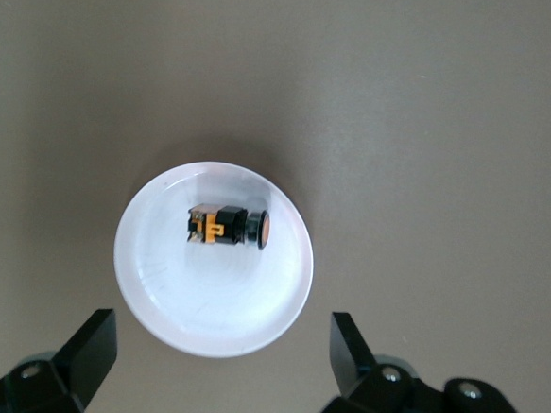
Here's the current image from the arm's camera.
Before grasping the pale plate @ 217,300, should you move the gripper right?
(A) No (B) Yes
(A) No
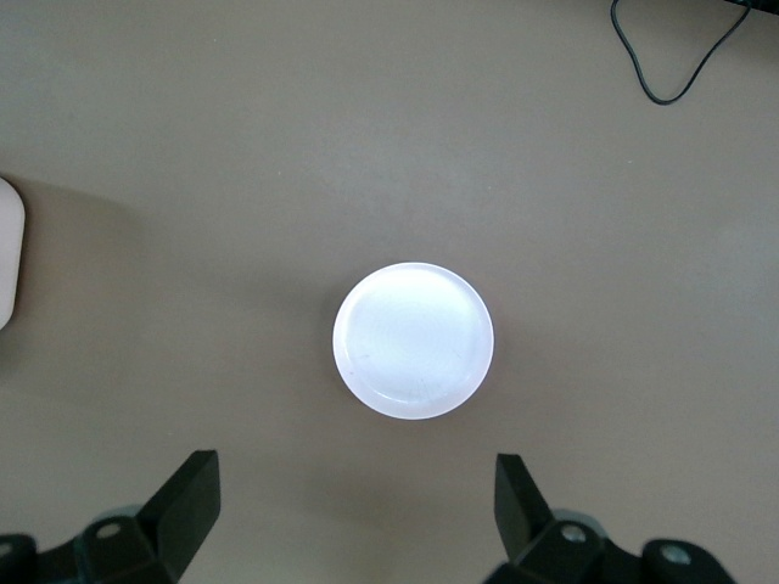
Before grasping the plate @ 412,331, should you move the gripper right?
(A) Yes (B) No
(A) Yes
